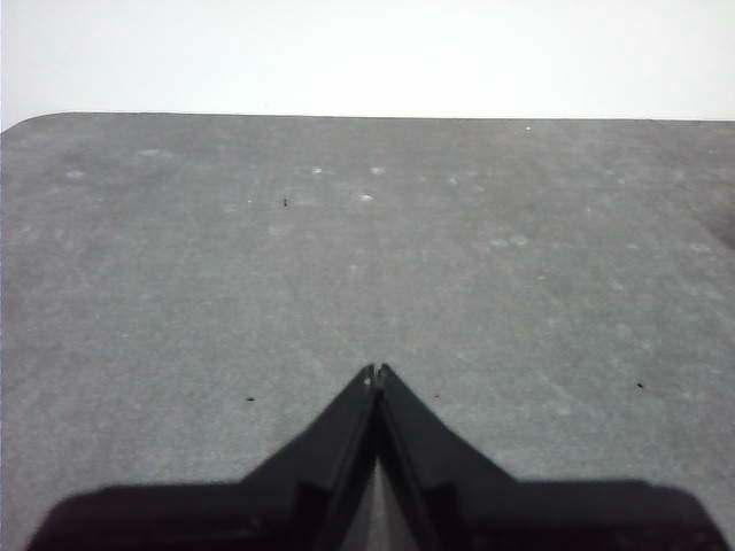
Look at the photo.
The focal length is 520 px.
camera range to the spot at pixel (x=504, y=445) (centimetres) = 26.1
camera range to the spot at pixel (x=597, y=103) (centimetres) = 74.4
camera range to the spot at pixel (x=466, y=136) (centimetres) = 67.1
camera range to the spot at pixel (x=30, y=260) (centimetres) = 38.5
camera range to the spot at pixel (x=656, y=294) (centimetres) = 38.0
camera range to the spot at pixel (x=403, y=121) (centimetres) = 71.4
